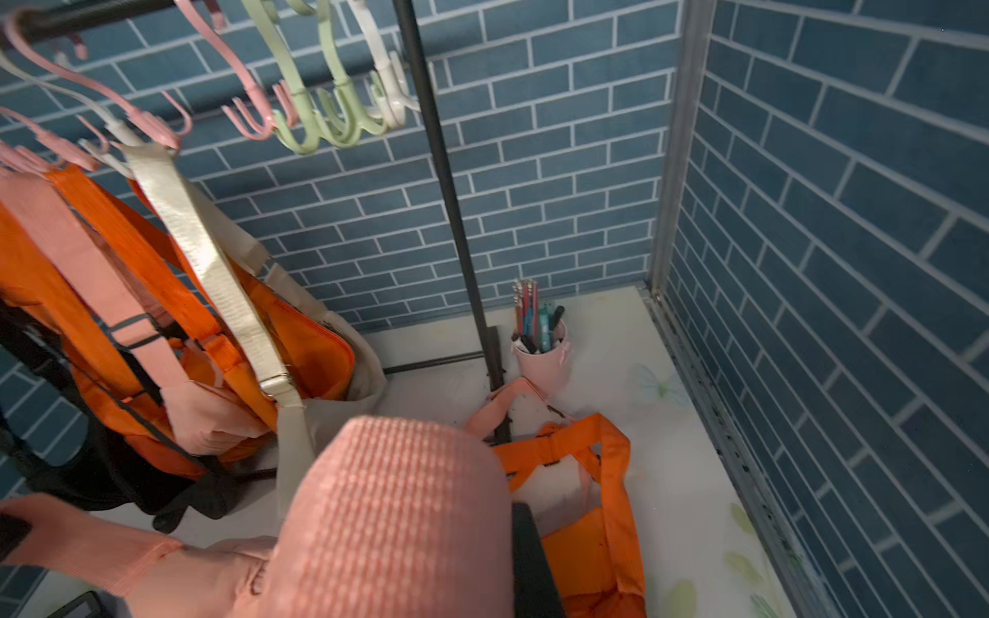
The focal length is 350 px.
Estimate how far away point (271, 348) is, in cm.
40.6
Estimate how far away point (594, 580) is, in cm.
38.7
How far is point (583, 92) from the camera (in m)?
0.557
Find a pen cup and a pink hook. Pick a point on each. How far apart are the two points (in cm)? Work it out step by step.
Pen cup: pixel (544, 367), depth ~ 58.6 cm
Pink hook: pixel (170, 142), depth ~ 34.7 cm
Difference in the image plane ~ 47.2 cm
Depth difference = 58.6 - 34.7 = 23.9 cm
Straight-line distance = sqrt(difference in the image plane**2 + depth difference**2) = sqrt(47.2**2 + 23.9**2) = 52.9 cm
